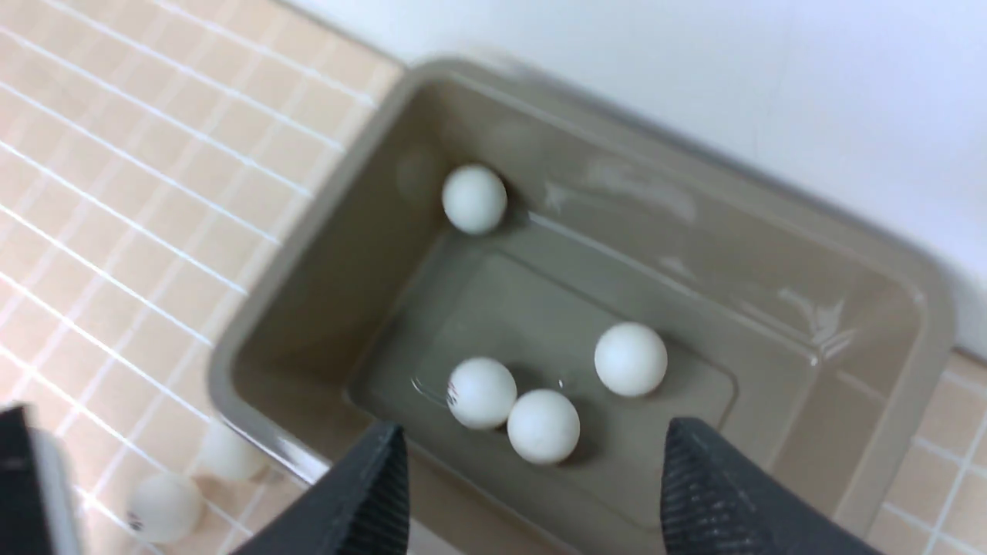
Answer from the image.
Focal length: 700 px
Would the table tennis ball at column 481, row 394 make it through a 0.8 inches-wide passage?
No.
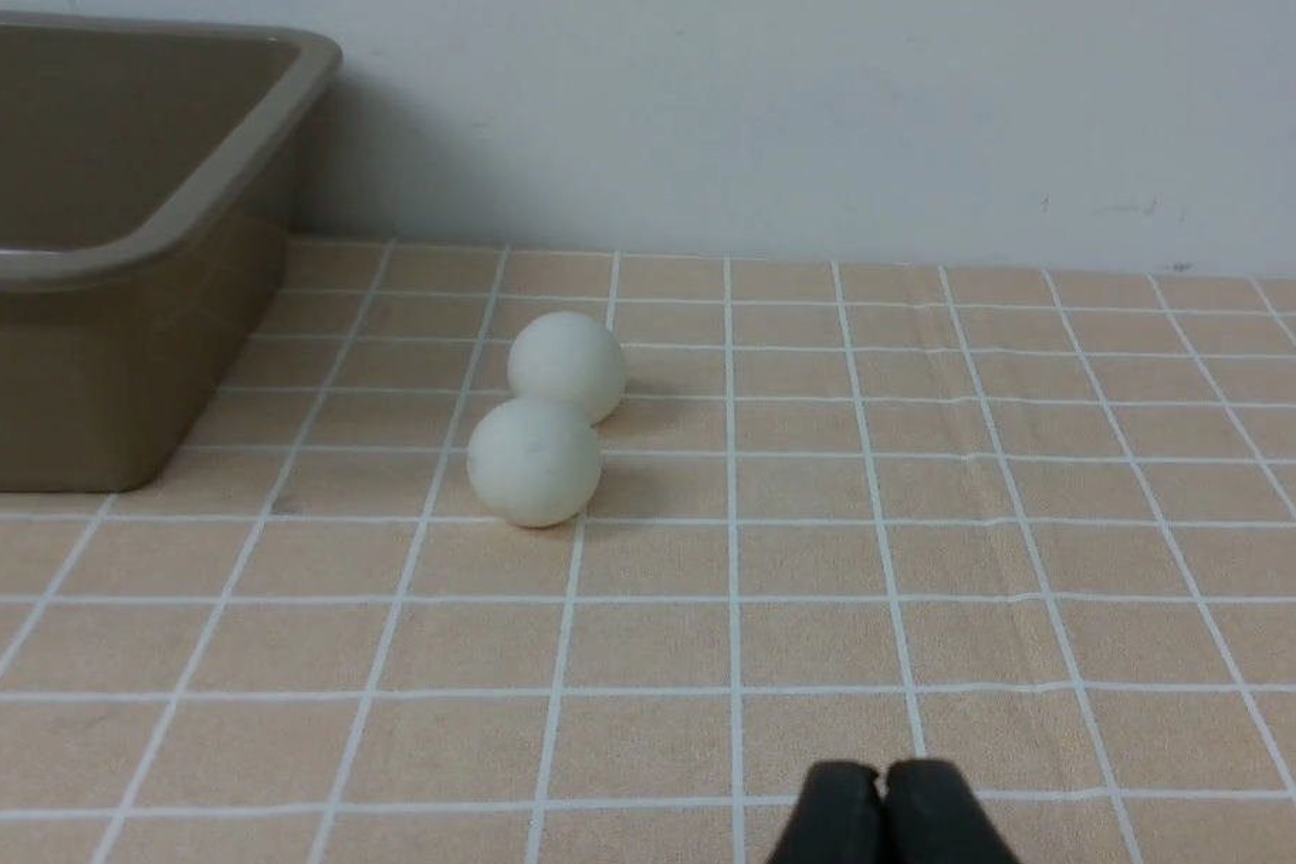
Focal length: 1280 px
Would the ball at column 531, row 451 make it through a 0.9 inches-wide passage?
No.
